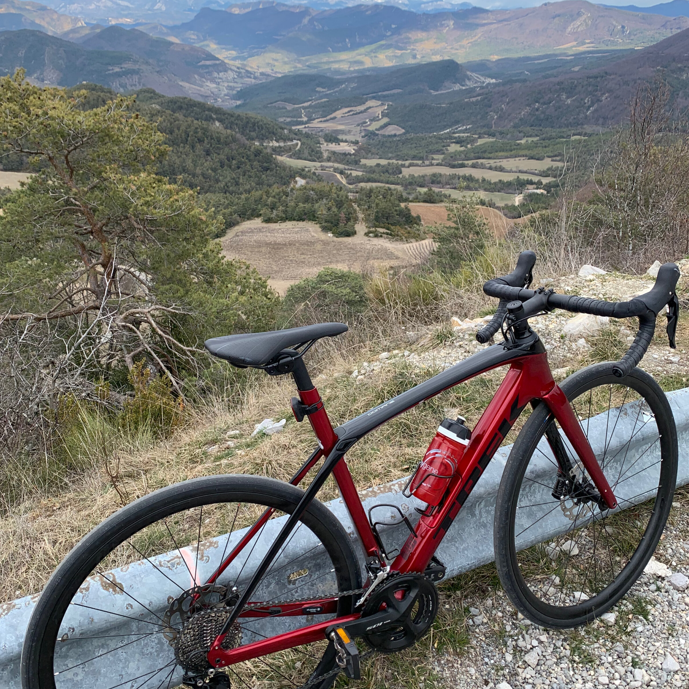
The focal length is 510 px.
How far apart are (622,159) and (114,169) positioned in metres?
11.9

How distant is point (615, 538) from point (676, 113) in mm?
13485

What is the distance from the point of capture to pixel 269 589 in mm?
1640

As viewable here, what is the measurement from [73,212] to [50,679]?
42.0 feet

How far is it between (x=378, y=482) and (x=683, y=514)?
4.64 feet

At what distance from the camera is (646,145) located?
10588 millimetres

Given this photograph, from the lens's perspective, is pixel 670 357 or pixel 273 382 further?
pixel 273 382

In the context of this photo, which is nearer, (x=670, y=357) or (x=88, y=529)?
(x=88, y=529)

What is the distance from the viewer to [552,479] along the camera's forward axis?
6.69ft

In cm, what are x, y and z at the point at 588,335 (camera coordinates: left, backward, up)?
(-190, -394, 7)

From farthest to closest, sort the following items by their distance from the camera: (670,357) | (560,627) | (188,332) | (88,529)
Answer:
(188,332), (670,357), (88,529), (560,627)

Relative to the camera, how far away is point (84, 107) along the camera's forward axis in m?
74.8

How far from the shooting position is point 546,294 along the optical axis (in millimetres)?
1592

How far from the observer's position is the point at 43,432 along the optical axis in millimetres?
4100

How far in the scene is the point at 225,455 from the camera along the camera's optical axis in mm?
3096

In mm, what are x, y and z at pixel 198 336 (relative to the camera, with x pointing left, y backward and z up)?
(3162, -11017, 180)

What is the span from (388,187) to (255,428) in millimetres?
77111

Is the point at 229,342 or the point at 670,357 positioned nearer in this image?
the point at 229,342

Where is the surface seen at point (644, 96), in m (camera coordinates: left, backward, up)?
(-6.22, -10.41, 5.15)

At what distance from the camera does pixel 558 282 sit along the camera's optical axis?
4.99 m

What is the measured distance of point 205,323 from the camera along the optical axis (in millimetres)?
11146

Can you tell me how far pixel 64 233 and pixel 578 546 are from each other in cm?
1236

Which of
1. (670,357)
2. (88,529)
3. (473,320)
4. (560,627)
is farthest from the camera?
(473,320)
